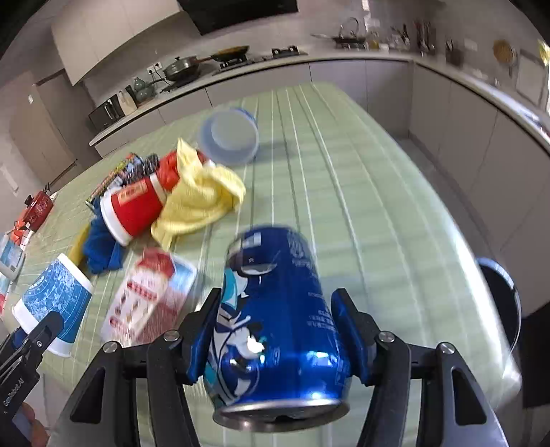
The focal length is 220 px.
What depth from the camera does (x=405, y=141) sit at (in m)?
1.648

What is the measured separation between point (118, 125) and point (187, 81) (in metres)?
0.714

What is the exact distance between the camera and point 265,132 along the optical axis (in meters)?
0.341

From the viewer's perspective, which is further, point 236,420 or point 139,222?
point 139,222

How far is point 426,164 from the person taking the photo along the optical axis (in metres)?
1.409

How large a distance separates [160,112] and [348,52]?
150.3cm

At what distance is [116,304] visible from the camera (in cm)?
14.7

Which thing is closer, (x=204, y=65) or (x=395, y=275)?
(x=395, y=275)

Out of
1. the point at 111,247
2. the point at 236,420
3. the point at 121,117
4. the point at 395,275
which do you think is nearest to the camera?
the point at 236,420

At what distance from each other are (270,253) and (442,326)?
0.137 m

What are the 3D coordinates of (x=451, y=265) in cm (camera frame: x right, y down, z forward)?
(14.8, 3.3, 13.9)

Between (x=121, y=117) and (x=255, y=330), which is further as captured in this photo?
(x=121, y=117)

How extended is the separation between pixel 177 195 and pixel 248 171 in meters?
0.096

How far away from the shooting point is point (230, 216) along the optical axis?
23.0 cm

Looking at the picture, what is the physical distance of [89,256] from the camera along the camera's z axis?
210 millimetres

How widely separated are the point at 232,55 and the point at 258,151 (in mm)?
1639

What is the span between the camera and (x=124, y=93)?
133.3 cm

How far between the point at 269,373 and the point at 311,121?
0.361 metres

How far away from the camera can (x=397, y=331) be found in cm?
12.2

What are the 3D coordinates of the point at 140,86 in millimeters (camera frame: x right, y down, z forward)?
(-1291, -1346, 1526)

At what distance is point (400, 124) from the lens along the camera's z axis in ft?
5.197

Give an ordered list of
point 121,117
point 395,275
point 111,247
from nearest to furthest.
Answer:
1. point 395,275
2. point 111,247
3. point 121,117

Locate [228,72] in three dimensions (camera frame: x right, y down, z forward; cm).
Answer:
(-33.2, -108.4, 128.1)
